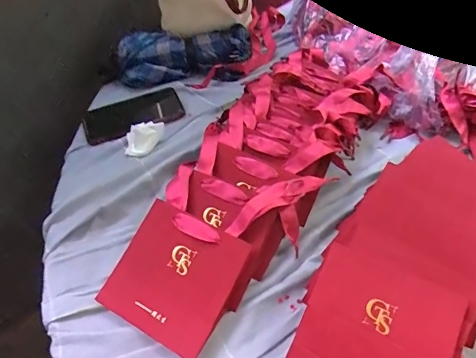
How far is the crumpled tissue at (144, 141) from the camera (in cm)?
59.1
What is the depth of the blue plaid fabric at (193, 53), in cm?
69.3
